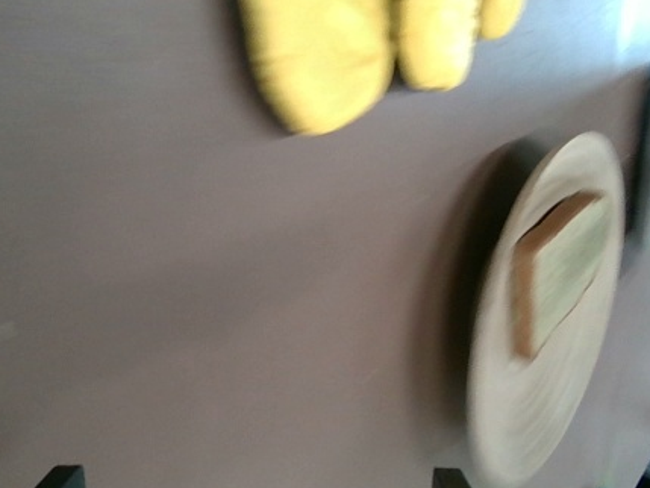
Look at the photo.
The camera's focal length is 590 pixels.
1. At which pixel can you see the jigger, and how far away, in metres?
Not visible.
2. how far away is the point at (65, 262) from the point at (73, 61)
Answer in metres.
0.069 metres.
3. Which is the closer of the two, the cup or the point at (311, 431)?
Not found.
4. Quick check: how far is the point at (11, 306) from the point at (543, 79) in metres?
0.442 metres.
